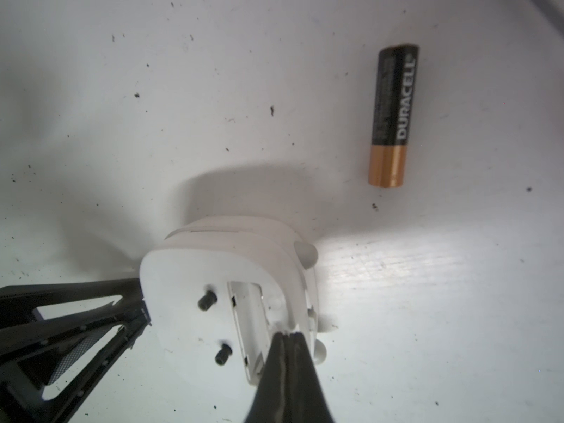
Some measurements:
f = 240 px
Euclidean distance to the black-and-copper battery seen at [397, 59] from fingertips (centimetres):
10.9
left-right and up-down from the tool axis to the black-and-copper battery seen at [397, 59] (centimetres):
right 4.0, up 9.5
